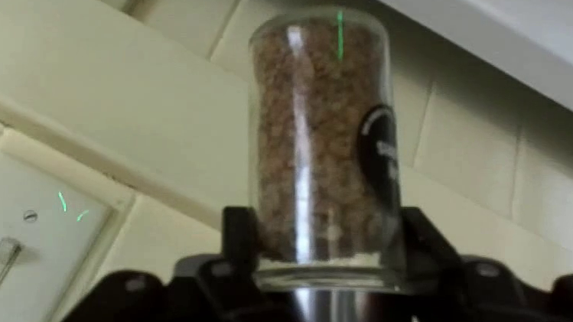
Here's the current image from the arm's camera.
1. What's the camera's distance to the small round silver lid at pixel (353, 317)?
5 inches
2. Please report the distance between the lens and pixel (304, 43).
6 inches
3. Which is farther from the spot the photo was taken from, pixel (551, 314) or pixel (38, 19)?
pixel (38, 19)
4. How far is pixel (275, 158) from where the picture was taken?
6 inches
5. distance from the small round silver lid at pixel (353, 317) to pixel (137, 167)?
8 inches
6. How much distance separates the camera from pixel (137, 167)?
12 inches
